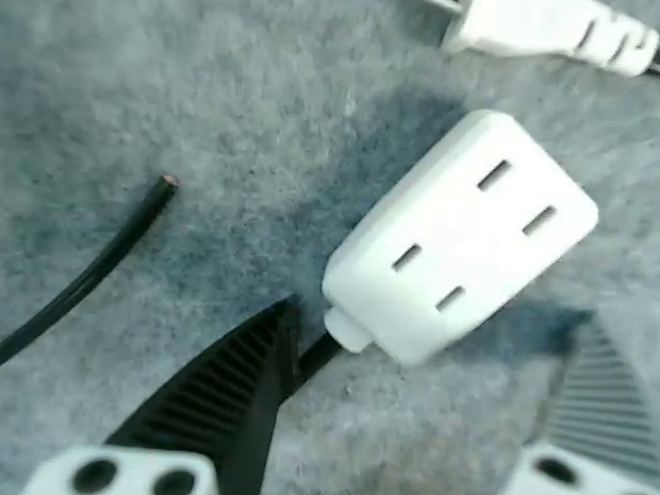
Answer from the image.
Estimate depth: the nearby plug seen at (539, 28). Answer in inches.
4.0
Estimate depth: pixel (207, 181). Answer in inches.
5.1
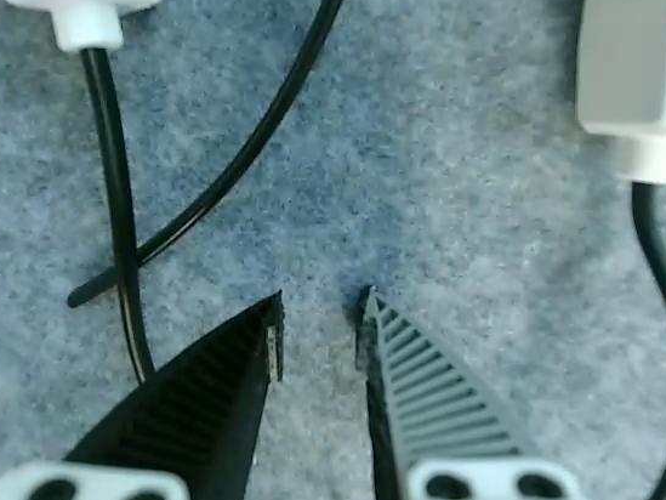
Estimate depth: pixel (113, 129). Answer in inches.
4.8
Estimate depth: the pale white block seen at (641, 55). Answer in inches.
4.7
